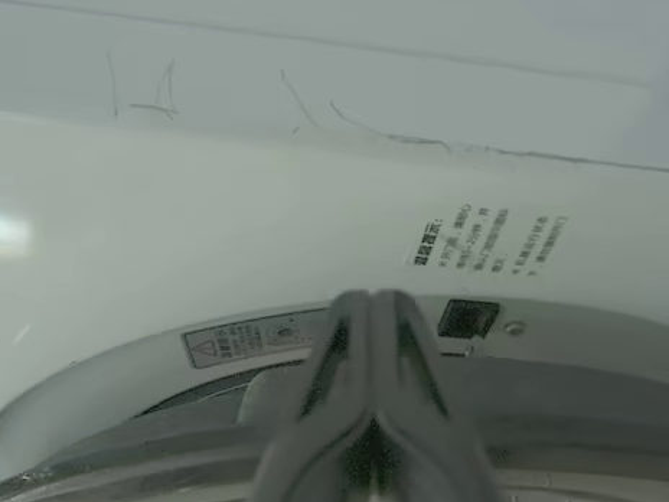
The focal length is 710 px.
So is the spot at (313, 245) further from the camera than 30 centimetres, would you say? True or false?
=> false
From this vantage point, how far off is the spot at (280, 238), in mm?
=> 235 millimetres
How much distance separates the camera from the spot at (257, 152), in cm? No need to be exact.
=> 21 centimetres
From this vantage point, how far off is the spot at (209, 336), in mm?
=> 267 millimetres
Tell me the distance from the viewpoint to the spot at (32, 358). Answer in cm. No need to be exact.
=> 28 centimetres
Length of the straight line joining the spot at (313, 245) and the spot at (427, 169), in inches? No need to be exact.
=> 2 inches
